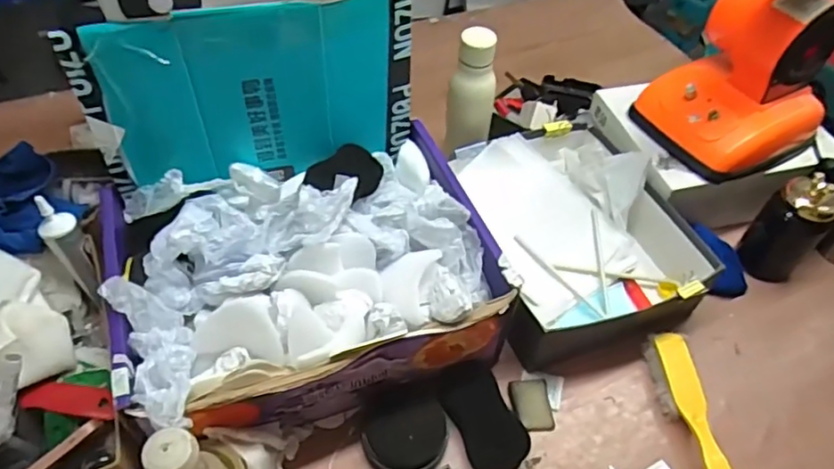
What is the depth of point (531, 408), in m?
0.70
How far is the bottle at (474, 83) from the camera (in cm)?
84.5
